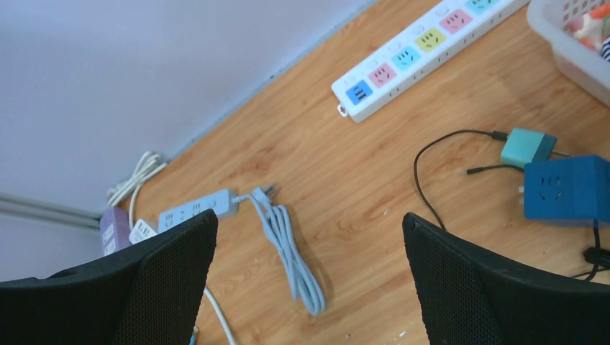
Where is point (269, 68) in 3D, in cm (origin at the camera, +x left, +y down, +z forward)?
(8.4, -21.9, 63.5)

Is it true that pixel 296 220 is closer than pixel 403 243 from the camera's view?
No

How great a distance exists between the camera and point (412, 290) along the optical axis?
38.1 centimetres

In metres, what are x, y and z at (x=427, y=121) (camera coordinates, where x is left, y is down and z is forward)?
(-0.168, -0.078, 0.445)

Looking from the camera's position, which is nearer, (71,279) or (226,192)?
(71,279)

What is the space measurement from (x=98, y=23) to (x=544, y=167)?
60.8cm

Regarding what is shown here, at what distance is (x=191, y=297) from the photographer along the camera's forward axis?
0.116 meters

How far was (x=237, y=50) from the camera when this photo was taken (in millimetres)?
575

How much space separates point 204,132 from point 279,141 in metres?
0.214

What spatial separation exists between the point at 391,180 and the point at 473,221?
117mm

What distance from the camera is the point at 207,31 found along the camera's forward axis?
52.7cm

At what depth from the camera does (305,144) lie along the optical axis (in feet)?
1.750

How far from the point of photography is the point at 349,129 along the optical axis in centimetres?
50.2

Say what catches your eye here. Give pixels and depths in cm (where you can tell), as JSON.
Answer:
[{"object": "cube", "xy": [529, 146], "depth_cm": 35.0}, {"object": "coiled cord", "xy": [291, 248]}]

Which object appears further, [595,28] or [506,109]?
[506,109]

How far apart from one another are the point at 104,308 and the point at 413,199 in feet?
1.296

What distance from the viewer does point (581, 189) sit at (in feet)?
0.897

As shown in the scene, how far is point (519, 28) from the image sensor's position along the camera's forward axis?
42.8cm
